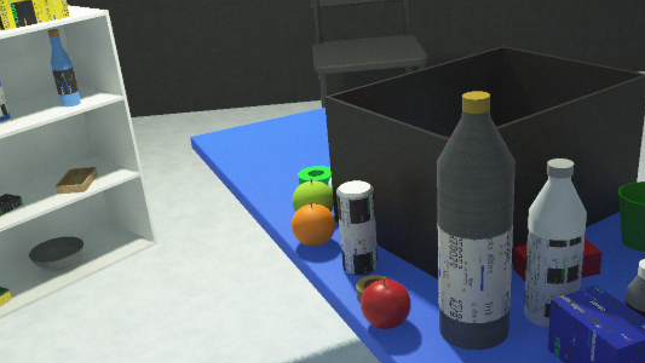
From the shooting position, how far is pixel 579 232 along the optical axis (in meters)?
0.873

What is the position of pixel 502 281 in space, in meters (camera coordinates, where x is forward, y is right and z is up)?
(0.864, 0.215, -0.119)

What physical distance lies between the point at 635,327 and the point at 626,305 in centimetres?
4.3

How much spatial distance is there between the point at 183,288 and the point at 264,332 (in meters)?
0.385

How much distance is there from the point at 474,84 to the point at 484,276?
1.887ft

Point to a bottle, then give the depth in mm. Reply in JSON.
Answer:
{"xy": [553, 242], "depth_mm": 874}

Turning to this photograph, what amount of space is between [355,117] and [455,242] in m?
0.331

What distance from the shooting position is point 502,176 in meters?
0.807

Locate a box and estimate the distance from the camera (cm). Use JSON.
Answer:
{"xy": [606, 343], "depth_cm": 77.1}

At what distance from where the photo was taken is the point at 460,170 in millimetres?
808

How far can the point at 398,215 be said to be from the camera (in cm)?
108.8

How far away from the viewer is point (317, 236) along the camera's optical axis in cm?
114.4

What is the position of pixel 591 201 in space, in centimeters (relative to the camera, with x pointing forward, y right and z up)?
(114.1, 42.0, -3.1)

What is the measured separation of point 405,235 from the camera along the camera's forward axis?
1087 millimetres

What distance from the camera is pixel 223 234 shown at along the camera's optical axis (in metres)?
2.610

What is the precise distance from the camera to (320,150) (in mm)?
1569
